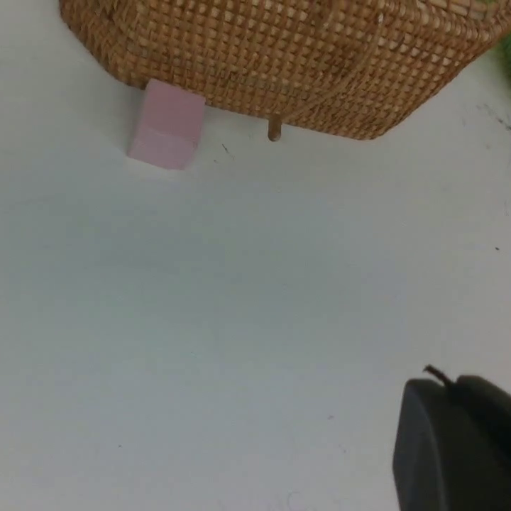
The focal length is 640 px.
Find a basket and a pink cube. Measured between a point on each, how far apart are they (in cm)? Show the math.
Basket: at (328, 66), depth ~ 37.2 cm
Pink cube: at (167, 135), depth ~ 36.7 cm
Gap in the image plane ~ 10.2 cm
Depth gap = 37.2 - 36.7 = 0.5 cm
Distance = sqrt(gap in the image plane**2 + depth gap**2) = sqrt(10.2**2 + 0.5**2) = 10.2 cm
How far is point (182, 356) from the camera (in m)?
0.365
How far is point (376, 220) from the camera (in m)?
0.456
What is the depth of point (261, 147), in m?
0.442
